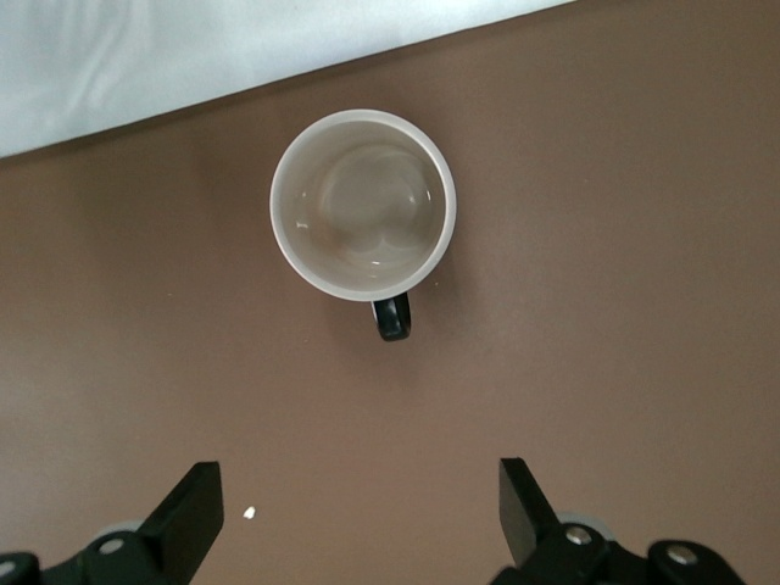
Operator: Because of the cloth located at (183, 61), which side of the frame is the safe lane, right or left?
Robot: right
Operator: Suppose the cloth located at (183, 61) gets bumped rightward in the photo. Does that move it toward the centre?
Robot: yes
